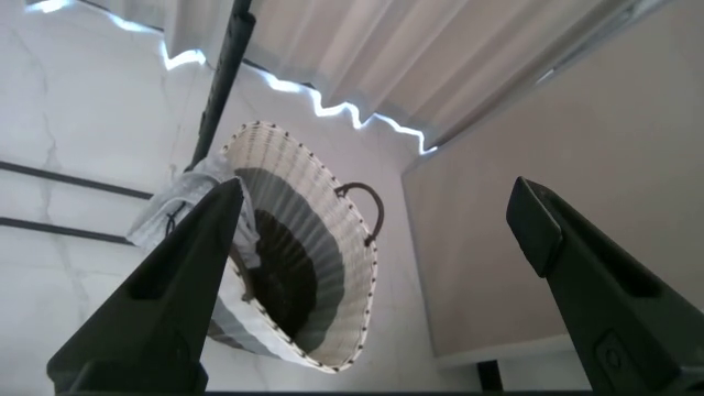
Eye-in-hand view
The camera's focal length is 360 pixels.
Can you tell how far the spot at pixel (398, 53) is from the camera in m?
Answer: 1.37
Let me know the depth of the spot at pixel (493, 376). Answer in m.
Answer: 1.25
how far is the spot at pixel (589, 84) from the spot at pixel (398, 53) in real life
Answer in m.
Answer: 0.65
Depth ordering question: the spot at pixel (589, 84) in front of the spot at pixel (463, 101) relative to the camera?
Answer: yes
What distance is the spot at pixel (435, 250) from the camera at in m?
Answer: 1.37
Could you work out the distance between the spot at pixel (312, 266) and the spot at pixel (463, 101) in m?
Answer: 1.06
